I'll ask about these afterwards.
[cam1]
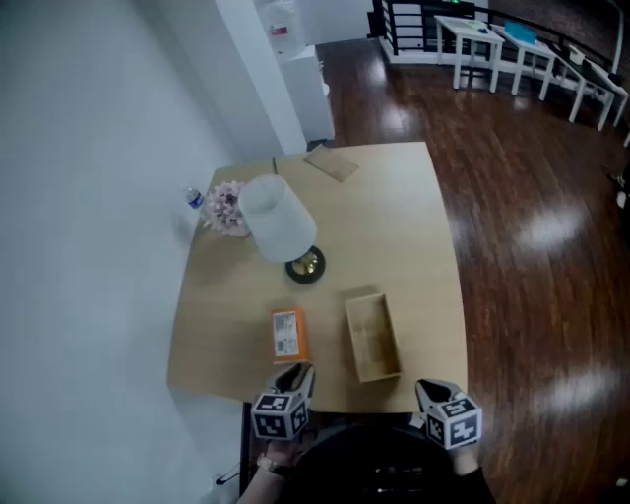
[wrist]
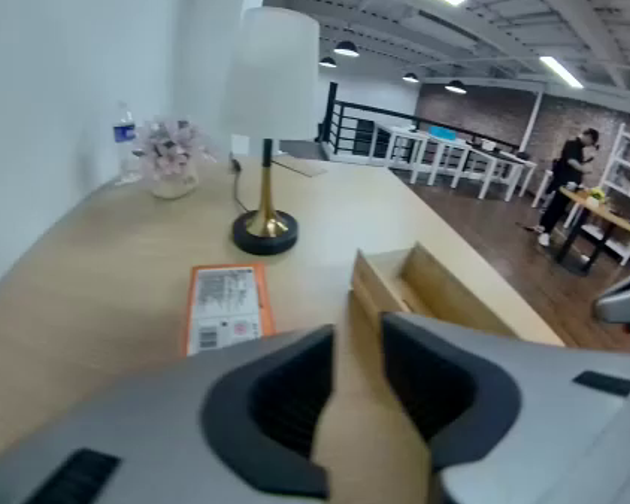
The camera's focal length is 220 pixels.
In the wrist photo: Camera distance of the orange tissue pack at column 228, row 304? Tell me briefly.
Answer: Around 230 millimeters.
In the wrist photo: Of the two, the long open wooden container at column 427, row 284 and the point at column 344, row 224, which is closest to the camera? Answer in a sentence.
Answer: The long open wooden container at column 427, row 284 is closest.
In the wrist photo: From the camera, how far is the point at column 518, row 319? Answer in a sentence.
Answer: The depth is 308 millimeters.
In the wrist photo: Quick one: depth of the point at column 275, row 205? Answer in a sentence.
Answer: The depth is 546 millimeters.
